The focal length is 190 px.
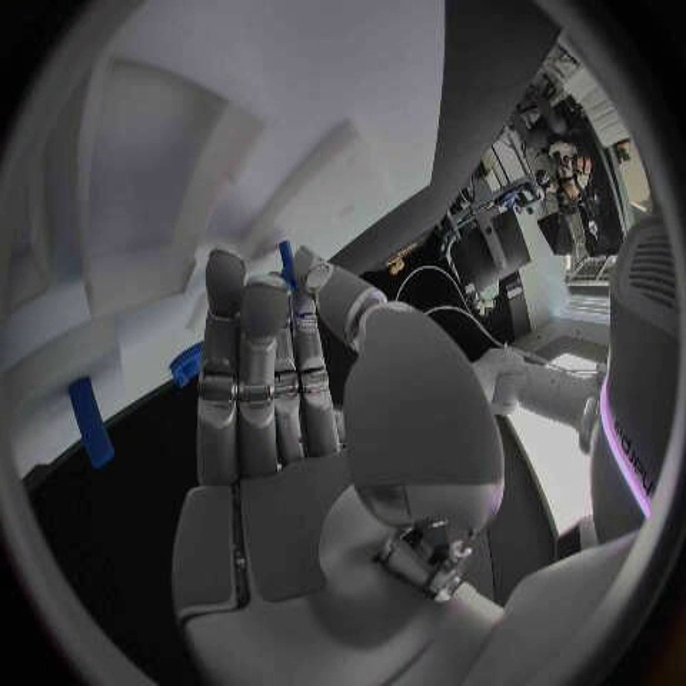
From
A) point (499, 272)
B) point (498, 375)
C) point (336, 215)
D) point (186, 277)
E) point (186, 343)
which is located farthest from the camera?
point (499, 272)

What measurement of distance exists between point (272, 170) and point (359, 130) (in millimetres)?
43

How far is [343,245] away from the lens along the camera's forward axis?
0.22 meters

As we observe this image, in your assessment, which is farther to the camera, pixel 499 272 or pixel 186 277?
pixel 499 272

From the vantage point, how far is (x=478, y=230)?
0.93m

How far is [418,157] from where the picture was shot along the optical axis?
0.11 metres

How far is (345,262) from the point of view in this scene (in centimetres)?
32.7

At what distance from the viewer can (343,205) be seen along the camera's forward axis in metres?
0.12

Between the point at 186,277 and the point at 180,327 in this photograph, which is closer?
the point at 186,277

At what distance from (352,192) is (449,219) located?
3.502 feet

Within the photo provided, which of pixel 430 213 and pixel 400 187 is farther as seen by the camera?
pixel 430 213

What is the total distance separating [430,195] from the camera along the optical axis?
0.22 meters

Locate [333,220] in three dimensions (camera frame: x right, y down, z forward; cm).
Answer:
(-0.3, -7.6, 13.9)

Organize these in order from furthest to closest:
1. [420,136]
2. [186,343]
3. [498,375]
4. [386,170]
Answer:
[498,375]
[186,343]
[386,170]
[420,136]

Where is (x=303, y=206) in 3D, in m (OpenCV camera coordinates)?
(-0.020, -0.063, 0.100)

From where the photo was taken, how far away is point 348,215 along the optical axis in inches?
5.71

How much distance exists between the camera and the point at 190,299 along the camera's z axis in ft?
0.35

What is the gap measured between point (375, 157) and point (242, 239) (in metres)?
0.09

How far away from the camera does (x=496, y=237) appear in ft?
2.65

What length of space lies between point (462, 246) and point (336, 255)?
114.2 centimetres

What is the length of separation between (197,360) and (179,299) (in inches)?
5.35

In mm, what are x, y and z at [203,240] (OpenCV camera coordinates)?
(-63, -38, 73)

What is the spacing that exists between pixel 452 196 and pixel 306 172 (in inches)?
13.78
